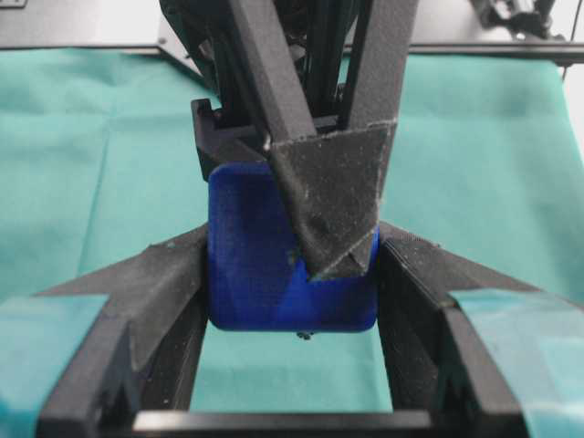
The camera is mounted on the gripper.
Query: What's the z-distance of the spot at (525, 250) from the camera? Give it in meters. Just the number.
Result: 0.498
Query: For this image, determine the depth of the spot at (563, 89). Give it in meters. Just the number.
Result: 0.614
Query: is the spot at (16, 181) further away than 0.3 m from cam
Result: yes
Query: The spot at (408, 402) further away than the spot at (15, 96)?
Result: no
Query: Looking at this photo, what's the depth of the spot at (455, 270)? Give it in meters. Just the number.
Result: 0.118
